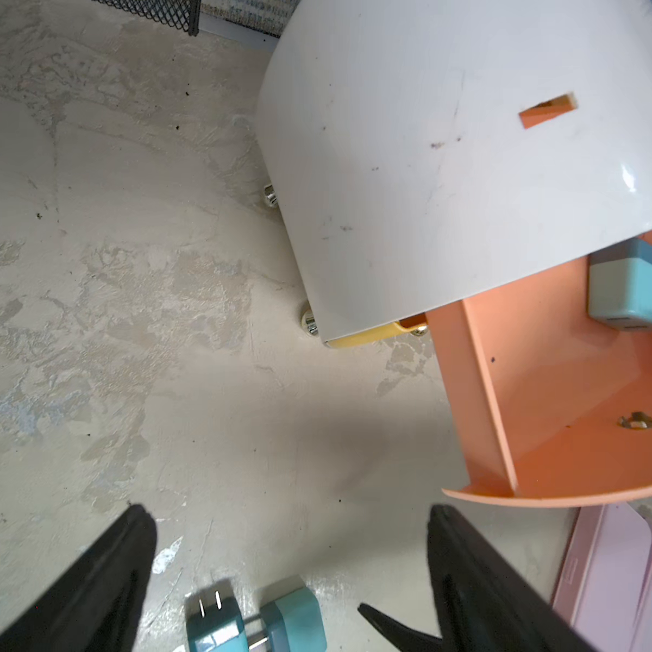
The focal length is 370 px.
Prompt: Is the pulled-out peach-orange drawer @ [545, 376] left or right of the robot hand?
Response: right

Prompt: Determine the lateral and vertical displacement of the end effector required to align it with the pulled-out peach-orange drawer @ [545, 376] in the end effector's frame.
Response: right by 14.8 centimetres / down by 3.8 centimetres

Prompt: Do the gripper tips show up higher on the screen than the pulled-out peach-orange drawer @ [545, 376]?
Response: no

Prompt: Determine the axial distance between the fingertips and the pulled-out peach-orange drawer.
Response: 11.4 centimetres

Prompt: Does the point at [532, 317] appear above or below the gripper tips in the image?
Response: above

